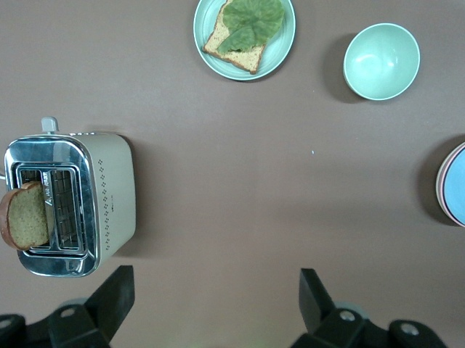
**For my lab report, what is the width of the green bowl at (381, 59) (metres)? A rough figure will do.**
0.13

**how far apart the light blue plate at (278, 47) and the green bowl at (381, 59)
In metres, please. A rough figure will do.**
0.20

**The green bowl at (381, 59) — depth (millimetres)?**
545

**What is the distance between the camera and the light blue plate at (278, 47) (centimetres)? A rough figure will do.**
56

